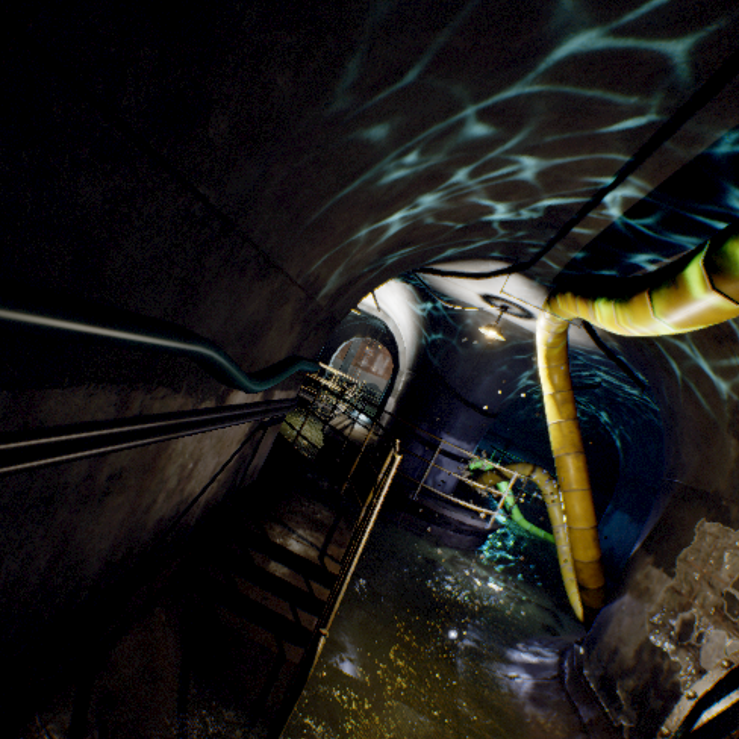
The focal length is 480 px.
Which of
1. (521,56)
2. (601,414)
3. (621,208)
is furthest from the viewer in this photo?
(601,414)

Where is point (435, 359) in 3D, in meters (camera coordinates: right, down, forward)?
(1.45, -0.19, 10.98)

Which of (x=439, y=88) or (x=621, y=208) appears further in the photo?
(x=621, y=208)

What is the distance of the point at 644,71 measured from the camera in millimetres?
2556

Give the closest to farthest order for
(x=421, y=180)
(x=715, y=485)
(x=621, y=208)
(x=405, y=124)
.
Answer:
1. (x=405, y=124)
2. (x=421, y=180)
3. (x=621, y=208)
4. (x=715, y=485)

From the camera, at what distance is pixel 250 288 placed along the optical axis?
2.98 metres

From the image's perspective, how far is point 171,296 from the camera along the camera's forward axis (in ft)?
7.24

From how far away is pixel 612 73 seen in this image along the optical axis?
259 centimetres

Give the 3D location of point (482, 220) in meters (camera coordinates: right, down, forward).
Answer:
(1.04, -1.37, 4.71)

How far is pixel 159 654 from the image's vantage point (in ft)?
11.0

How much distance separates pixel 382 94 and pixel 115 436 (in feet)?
6.72

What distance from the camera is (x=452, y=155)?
10.6ft

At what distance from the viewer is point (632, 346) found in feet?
21.5

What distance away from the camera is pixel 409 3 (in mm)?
1852

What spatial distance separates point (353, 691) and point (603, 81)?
16.8ft

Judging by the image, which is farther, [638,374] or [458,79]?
[638,374]

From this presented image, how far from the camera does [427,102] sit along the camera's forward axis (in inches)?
99.7

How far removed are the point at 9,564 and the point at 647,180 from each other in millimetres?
4121

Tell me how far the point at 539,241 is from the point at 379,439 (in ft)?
25.5

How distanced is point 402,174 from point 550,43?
3.62 ft

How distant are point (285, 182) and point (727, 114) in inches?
84.9

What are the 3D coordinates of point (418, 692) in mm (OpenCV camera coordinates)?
(521, 3461, 4948)

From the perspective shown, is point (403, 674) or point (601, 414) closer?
point (403, 674)
